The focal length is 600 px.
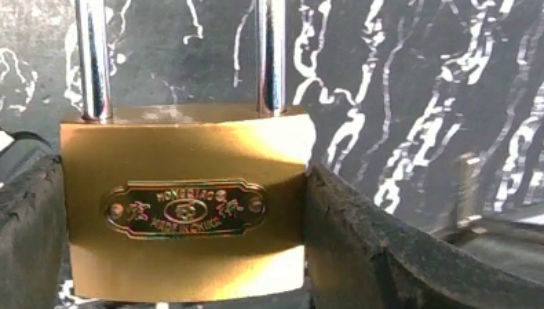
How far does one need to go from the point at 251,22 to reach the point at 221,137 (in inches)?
7.29

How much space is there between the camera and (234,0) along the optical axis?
29.5 cm

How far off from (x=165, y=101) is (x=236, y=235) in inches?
6.76

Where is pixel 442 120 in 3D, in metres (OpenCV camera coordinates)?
(0.124, -0.026, 0.457)

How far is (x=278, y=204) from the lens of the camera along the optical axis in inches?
5.58

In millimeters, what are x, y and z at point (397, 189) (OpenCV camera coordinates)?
(92, 25, 465)

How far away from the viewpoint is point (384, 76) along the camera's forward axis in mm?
393

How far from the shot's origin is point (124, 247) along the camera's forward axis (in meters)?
0.138

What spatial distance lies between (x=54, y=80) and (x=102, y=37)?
14.2cm

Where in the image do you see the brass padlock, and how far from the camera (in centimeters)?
(185, 226), 13.8 centimeters

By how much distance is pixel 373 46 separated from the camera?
1.225ft

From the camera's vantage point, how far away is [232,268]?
0.143 m

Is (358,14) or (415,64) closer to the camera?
(358,14)

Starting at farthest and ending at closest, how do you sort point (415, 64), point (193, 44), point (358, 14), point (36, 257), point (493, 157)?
point (493, 157) → point (415, 64) → point (358, 14) → point (193, 44) → point (36, 257)

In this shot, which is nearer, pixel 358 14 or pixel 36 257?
pixel 36 257

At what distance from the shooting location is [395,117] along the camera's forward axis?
421mm

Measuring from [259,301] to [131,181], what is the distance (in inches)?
12.29

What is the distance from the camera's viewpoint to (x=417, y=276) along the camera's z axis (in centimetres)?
8.0
